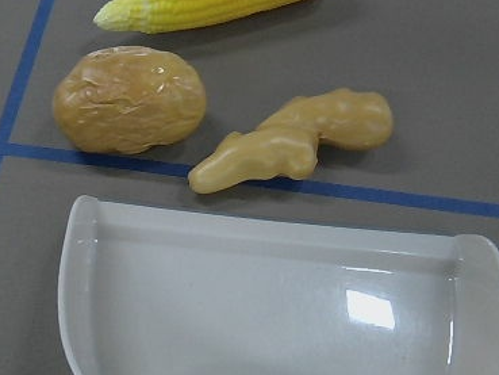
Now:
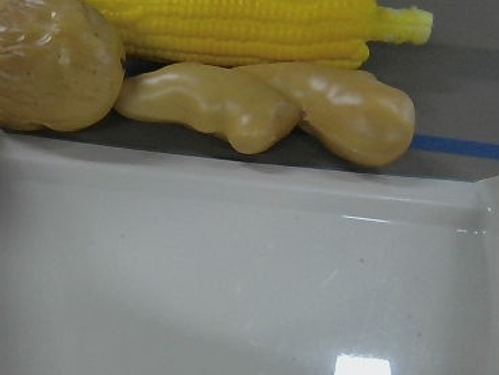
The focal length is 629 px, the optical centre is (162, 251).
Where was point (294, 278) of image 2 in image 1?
[315, 315]
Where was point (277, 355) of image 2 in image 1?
[303, 374]
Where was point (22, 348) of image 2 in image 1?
[125, 369]
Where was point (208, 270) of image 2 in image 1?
[253, 309]
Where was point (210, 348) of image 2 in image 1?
[255, 369]
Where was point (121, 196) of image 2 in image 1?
[187, 251]
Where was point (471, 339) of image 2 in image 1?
[442, 361]
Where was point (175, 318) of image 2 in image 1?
[230, 347]
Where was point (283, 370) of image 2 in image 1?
out of view
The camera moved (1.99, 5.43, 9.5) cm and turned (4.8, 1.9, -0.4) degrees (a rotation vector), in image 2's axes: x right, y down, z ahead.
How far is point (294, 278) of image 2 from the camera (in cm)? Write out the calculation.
Same point in image 1: (315, 315)
Lens distortion: small
With the camera's turn undone = (315, 315) rotated by (-4.8, -1.9, 0.4) degrees = (294, 369)
Parallax in y = 369 - 278 = 91 px
Pixels from centre = 369 - 251 = 118 px
Depth = (focal length · move down - pixels from centre · move ahead) / parallax = (629 · 5.43 - 118 · 9.5) / 91 = (3415.47 - 1121) / 91 = 2294.47 / 91 = 25.2 cm
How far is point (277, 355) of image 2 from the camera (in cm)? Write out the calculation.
Same point in image 1: (303, 374)
Lens distortion: small
With the camera's turn undone = (303, 374) rotated by (-4.8, -1.9, 0.4) degrees = (283, 430)
Parallax in y = 430 - 355 = 75 px
Pixels from centre = 430 - 251 = 179 px
Depth = (focal length · move down - pixels from centre · move ahead) / parallax = (629 · 5.43 - 179 · 9.5) / 75 = (3415.47 - 1700.5) / 75 = 1714.97 / 75 = 22.9 cm
